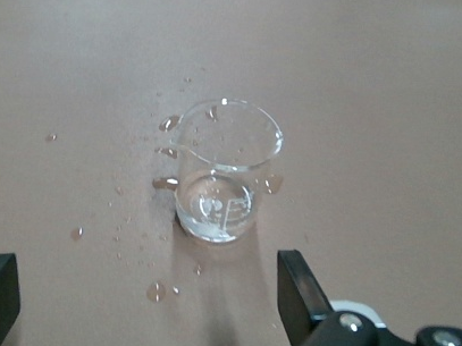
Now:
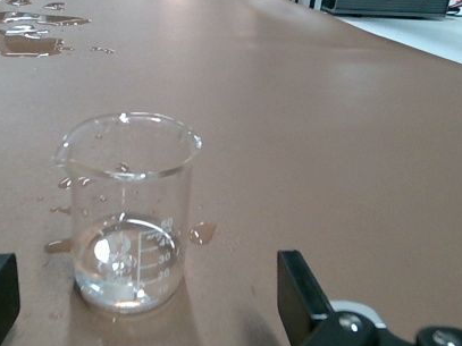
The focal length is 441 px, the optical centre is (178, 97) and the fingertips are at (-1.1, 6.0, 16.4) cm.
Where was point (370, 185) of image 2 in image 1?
[424, 154]
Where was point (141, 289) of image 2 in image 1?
[225, 232]
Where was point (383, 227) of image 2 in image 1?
[425, 197]
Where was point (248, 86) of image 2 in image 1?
[328, 30]
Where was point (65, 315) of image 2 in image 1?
[169, 238]
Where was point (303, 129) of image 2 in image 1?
[374, 86]
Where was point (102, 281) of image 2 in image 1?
[198, 223]
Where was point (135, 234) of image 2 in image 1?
[226, 199]
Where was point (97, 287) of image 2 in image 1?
[193, 224]
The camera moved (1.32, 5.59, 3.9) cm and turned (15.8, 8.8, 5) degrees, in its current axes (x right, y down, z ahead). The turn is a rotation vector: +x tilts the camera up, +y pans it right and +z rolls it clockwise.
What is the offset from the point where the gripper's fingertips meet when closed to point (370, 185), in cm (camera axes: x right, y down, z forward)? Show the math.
Match in image 1: (424, 154)
Lens distortion: small
Corrected for the turn = (424, 154) rotated by (-15.8, -8.8, -5) degrees = (364, 257)
Shift in y = 257 - 185 = 72 px
Pixels from centre = 257 - 97 = 160 px
Depth = (focal length * move down - pixels from centre * move ahead) / shift = (441 * 5.59 - 160 * 3.9) / 72 = (2465.19 - 624) / 72 = 1841.19 / 72 = 25.6 cm
Right of the camera = (x - centre x) * depth / focal length = (370 - 178) * 25.6 / 441 = 11.1 cm
Down from the camera = (y - centre y) * depth / focal length = (185 - 97) * 25.6 / 441 = 5.1 cm
Offset = (right, down, depth) - fingertips = (11.1, 5.1, 25.6) - (-1.1, 6.0, 16.4) = (12.2, -0.9, 9.2) cm
Between the fingers? no
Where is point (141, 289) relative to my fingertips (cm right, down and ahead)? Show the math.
Match in image 1: (225, 232)
Lens distortion: small
Corrected for the turn = (225, 232) rotated by (-15.8, -8.8, -5) degrees = (177, 377)
Shift in y = 377 - 289 = 88 px
Pixels from centre = 377 - 97 = 280 px
Depth = (focal length * move down - pixels from centre * move ahead) / shift = (441 * 5.59 - 280 * 3.9) / 88 = (2465.19 - 1092) / 88 = 1373.19 / 88 = 15.6 cm
Right of the camera = (x - centre x) * depth / focal length = (141 - 178) * 15.6 / 441 = -1.3 cm
Down from the camera = (y - centre y) * depth / focal length = (289 - 97) * 15.6 / 441 = 6.8 cm
Offset = (right, down, depth) - fingertips = (-1.3, 6.8, 15.6) - (-1.1, 6.0, 16.4) = (-0.2, 0.8, -0.8) cm
Between the fingers? yes
